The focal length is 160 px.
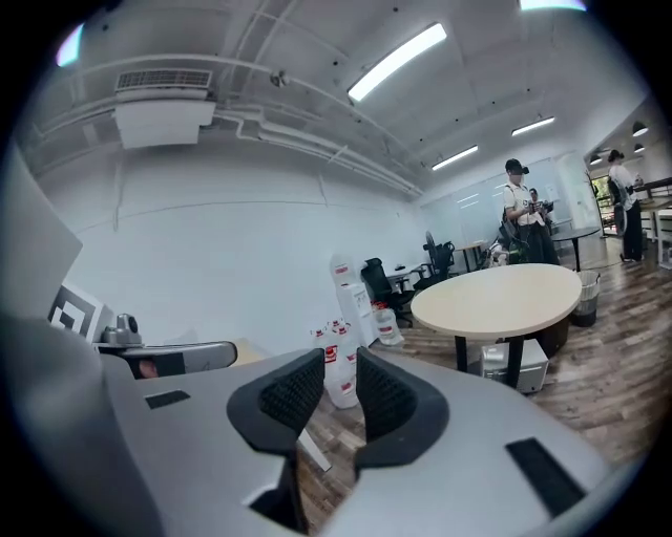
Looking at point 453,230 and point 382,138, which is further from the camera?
point 453,230

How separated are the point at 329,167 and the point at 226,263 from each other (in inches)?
107.00

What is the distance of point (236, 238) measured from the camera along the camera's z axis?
164.5cm

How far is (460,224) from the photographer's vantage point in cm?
457.5

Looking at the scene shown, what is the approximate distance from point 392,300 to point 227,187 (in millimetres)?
2853

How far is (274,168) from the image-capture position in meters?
2.139

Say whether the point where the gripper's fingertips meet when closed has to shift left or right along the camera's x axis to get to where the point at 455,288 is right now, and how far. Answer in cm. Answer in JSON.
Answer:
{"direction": "right", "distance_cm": 88.9}

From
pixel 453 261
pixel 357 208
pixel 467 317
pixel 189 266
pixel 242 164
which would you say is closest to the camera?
pixel 467 317

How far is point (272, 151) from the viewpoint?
217.0cm

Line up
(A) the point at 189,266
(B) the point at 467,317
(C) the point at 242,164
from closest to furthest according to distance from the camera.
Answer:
(B) the point at 467,317 < (A) the point at 189,266 < (C) the point at 242,164

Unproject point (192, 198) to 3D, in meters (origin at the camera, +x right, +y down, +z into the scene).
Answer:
(-1.607, -0.820, 1.356)

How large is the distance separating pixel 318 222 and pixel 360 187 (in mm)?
1849

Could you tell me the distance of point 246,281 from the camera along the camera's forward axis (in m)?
1.628

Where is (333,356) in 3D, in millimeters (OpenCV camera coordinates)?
(-25, 693, 1236)

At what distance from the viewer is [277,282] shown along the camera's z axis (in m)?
1.861

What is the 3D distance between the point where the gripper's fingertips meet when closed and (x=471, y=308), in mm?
884

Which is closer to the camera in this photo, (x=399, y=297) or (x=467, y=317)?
(x=467, y=317)

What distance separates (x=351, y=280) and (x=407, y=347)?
120.4 centimetres

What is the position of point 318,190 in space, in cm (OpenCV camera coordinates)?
(-31.0, -142.9, 263.7)

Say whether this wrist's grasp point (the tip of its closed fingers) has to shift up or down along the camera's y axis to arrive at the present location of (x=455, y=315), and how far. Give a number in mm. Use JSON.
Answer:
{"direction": "down", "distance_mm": 159}

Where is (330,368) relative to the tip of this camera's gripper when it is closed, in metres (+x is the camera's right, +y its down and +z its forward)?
(-0.043, 0.730, 1.081)

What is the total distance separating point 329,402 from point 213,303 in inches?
58.50

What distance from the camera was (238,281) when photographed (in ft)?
5.182

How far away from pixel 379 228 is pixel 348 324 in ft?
8.522

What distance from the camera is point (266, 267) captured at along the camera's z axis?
180.6 centimetres

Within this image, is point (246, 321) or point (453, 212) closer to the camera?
point (246, 321)

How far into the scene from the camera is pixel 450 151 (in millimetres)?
3809
